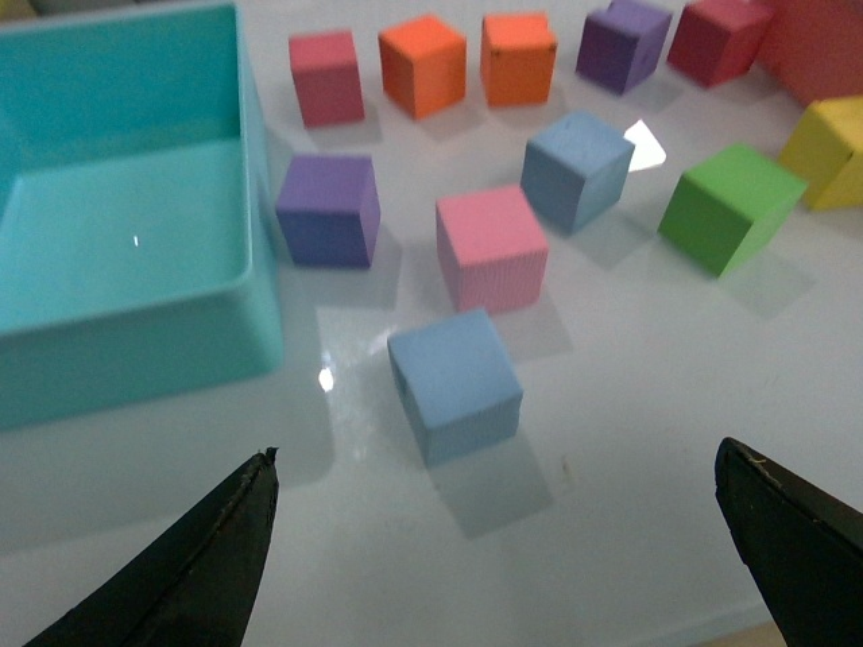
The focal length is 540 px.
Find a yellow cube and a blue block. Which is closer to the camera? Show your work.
Yellow cube: at (823, 151), depth ≈ 40.7 cm
Blue block: at (456, 383), depth ≈ 28.2 cm
Comparison: 28.2 < 40.7
Closer: blue block
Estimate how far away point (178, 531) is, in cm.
7.7
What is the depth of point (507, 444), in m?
0.330
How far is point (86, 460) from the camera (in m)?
0.331
